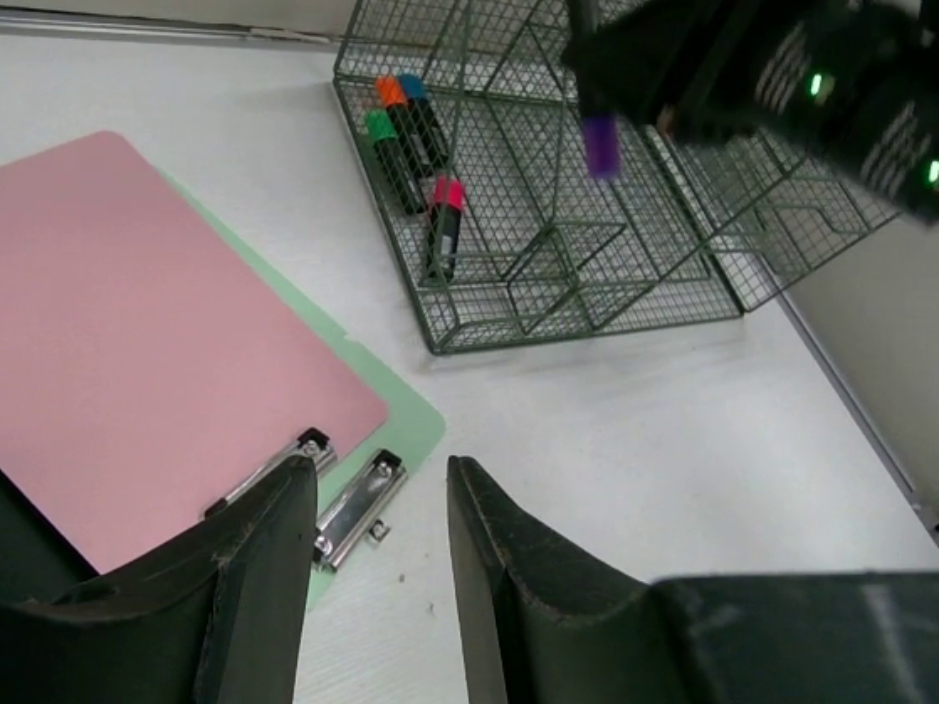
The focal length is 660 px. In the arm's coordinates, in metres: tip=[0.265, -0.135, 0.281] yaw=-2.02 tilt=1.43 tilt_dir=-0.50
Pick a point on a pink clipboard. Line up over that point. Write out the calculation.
Pink clipboard: at (52, 293)
Spot straight below the gripper: (221, 651)
Error right in the image ≈ -0.136 m
Error up in the image ≈ 0.209 m
Image right, in the arm's axes = (cos(yaw), sin(yaw)) = (cos(-2.02), sin(-2.02)) = (-0.434, -0.901)
Image up, in the arm's axes = (-sin(yaw), cos(yaw)) = (0.901, -0.434)
Move = error right · image right + error up · image up = -0.136 · (-0.434, -0.901) + 0.209 · (0.901, -0.434) = (0.247, 0.032) m
New position = tip + move = (0.265, -0.135) + (0.247, 0.032) = (0.512, -0.103) m
Length of the move = √(0.247² + 0.032²) = 0.249 m
Lined up to begin with (within 0.02 m)? 0.249 ≥ 0.02, so no
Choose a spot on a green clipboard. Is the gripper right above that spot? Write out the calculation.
Green clipboard: at (414, 427)
Spot straight below the gripper: (221, 651)
Error right in the image ≈ 0.117 m
Error up in the image ≈ 0.162 m
Image right, in the arm's axes = (cos(yaw), sin(yaw)) = (cos(-2.02), sin(-2.02)) = (-0.434, -0.901)
Image up, in the arm's axes = (-sin(yaw), cos(yaw)) = (0.901, -0.434)
Move = error right · image right + error up · image up = 0.117 · (-0.434, -0.901) + 0.162 · (0.901, -0.434) = (0.095, -0.176) m
New position = tip + move = (0.265, -0.135) + (0.095, -0.176) = (0.360, -0.311) m
Length of the move = √(0.095² + (-0.176)²) = 0.200 m
Lined up (within 0.02 m)? 0.200 ≥ 0.02, so no
